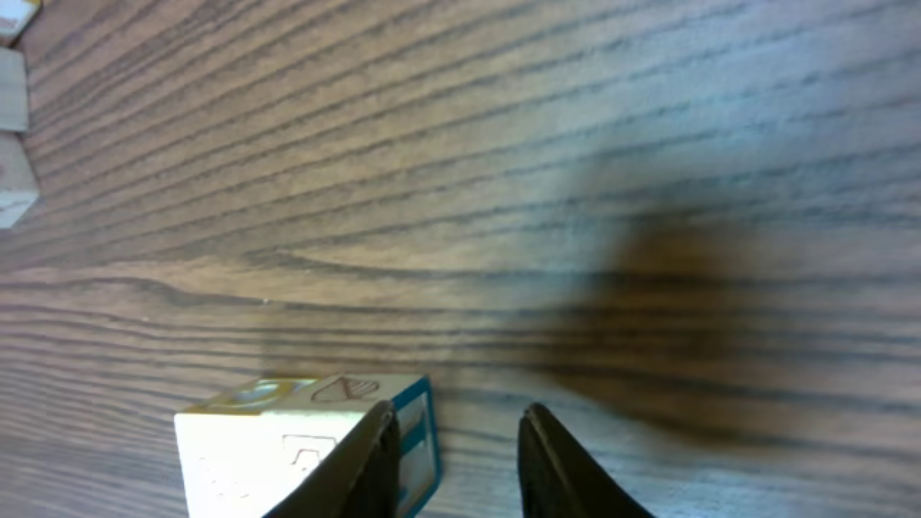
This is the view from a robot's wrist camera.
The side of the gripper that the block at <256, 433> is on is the left.
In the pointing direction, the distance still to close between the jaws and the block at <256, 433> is 0.9 cm.
